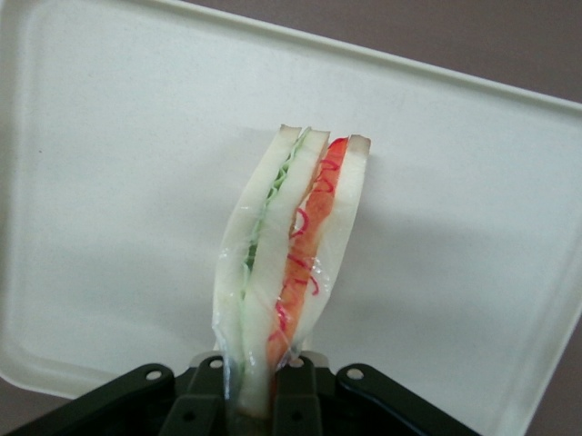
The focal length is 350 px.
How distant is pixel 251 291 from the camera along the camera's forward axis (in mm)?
124

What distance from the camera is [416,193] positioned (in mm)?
217

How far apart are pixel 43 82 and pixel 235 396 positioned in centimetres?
21.5

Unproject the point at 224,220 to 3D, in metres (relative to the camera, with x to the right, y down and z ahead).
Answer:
(-0.044, -0.002, 0.226)

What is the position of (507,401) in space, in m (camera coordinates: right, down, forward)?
(0.151, 0.127, 0.248)

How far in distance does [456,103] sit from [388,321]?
143 millimetres

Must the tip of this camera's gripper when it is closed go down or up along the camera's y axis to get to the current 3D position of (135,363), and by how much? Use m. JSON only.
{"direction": "down", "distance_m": 0.049}

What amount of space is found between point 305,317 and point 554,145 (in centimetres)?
18.9

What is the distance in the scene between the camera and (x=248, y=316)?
0.396ft

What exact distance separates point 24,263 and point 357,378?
24.0cm

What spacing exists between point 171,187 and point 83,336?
12.8 centimetres

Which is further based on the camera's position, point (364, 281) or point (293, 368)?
point (364, 281)

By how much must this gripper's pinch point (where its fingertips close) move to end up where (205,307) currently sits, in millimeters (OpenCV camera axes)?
(-47, 5, 76)

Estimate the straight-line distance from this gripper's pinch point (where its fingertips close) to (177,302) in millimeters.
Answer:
101

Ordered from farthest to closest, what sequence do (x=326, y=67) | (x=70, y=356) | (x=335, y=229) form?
(x=70, y=356) > (x=326, y=67) > (x=335, y=229)

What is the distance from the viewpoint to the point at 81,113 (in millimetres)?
214

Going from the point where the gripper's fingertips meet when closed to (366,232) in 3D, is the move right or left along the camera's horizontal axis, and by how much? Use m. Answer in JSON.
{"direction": "right", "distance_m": 0.058}

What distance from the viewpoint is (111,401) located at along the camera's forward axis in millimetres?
97

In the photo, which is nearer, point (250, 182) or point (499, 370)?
point (250, 182)

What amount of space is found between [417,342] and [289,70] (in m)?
0.195

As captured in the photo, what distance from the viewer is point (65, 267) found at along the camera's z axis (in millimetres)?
236

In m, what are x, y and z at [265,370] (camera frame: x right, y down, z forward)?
(-0.009, 0.049, 0.116)

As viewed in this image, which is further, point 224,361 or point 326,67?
point 326,67

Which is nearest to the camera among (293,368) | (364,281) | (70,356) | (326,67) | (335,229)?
(293,368)

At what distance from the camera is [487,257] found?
22.5cm

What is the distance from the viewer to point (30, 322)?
0.246 m

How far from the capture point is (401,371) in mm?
245
